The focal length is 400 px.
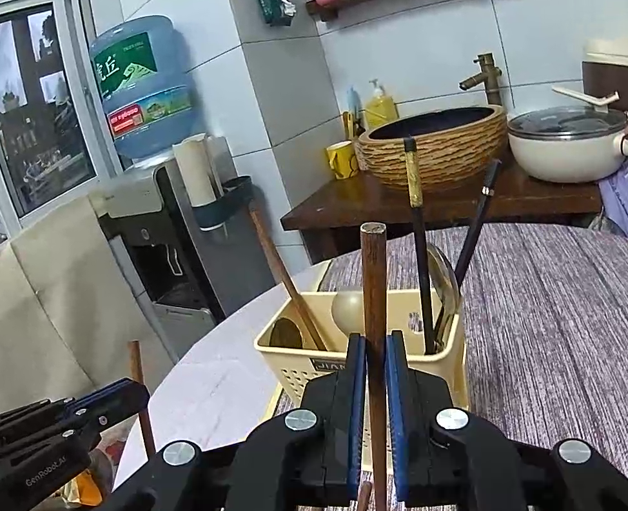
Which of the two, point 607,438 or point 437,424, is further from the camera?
point 607,438

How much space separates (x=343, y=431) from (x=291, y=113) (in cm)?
113.4

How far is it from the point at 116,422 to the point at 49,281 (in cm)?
101.2

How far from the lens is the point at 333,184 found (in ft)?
3.952

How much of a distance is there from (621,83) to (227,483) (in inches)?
39.64

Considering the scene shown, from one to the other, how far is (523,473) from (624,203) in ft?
2.549

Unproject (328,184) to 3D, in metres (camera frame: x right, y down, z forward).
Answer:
(0.043, -0.221, 1.221)

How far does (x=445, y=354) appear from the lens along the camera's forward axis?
0.210m

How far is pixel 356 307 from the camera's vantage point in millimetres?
299

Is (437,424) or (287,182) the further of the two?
(287,182)

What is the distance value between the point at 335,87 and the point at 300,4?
32.3 cm

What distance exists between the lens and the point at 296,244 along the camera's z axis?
1.177 m

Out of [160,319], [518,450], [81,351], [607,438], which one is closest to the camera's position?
[518,450]

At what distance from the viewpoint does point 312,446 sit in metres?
0.073

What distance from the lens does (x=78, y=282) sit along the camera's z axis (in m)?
1.044

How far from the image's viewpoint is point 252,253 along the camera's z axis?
1.220 meters

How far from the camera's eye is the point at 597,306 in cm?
37.5

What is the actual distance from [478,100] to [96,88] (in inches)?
48.44

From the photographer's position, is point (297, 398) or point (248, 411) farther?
point (248, 411)

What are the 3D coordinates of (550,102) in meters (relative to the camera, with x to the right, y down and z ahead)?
(0.679, -0.453, 0.948)

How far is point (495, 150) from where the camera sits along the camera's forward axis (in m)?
0.819

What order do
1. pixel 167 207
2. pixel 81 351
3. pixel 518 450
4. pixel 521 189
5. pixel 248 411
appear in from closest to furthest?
pixel 518 450 < pixel 248 411 < pixel 521 189 < pixel 167 207 < pixel 81 351

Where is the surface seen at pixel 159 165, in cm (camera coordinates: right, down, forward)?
(-39.5, -21.9, 93.0)
